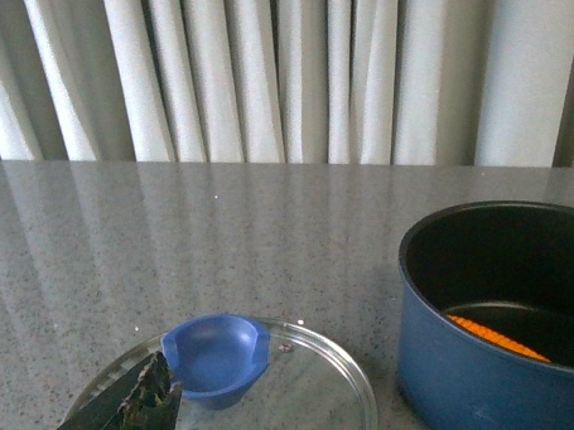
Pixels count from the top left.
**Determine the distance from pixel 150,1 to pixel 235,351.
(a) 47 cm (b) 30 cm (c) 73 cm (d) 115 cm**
(a) 47 cm

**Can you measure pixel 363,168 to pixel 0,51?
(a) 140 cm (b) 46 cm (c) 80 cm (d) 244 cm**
(b) 46 cm

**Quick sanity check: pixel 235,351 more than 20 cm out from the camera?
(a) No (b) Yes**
(b) Yes

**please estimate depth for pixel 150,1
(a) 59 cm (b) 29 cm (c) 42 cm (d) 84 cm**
(a) 59 cm

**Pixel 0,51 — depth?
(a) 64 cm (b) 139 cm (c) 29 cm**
(a) 64 cm

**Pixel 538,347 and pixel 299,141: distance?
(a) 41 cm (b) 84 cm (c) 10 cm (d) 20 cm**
(a) 41 cm

